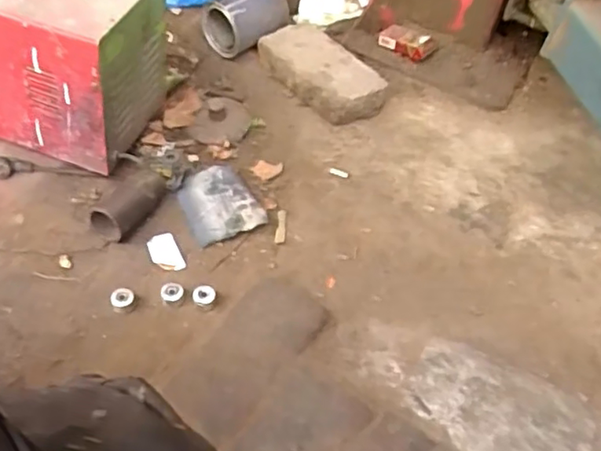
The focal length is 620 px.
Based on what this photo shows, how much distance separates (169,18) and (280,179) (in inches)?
17.78

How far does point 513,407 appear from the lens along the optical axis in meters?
0.784

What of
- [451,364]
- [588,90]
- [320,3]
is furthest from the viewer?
[320,3]

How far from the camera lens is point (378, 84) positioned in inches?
42.18

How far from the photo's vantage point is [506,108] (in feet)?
3.667

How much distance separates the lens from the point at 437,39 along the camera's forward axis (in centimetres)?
121.4

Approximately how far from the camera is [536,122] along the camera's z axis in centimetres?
109.1

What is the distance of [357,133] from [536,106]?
0.330 m

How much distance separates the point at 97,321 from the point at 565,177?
0.758 m

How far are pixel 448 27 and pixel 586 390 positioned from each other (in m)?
0.697

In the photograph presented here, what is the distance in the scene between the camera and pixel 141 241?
0.932m

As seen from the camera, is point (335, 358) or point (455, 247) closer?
point (335, 358)

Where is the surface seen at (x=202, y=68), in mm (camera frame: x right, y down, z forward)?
(-192, -306, 1212)

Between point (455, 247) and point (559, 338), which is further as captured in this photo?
point (455, 247)

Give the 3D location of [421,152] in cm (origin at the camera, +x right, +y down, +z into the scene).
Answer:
(20.1, -12.2, 104.5)

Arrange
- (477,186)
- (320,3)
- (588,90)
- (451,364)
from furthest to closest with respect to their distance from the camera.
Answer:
1. (320,3)
2. (477,186)
3. (588,90)
4. (451,364)

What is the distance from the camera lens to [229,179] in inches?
39.40

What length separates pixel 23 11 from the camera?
2.601 ft

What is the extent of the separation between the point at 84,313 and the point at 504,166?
68.6 centimetres

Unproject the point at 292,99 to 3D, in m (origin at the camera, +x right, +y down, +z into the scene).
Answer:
(-0.014, -0.227, 1.121)

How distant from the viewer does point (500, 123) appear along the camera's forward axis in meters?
1.080

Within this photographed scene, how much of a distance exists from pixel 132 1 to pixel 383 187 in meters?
0.470

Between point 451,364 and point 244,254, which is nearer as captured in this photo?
point 451,364
